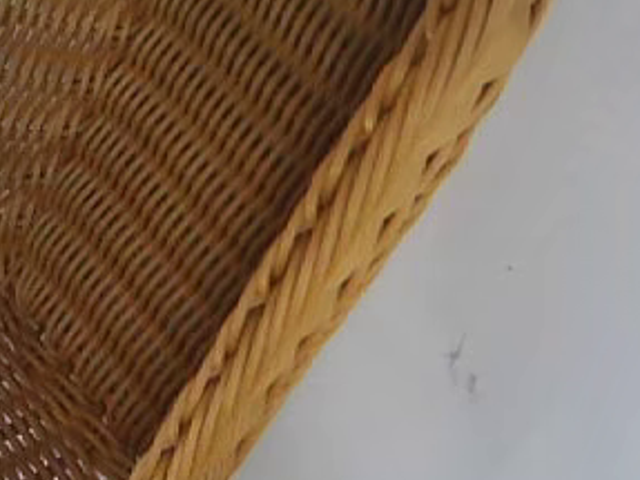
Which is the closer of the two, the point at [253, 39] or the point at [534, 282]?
The point at [534, 282], it seems.
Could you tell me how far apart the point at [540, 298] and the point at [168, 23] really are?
Looks like 160 mm.
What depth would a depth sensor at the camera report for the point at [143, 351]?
393 mm, roughly.
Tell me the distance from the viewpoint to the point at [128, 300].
It's 397 mm away.
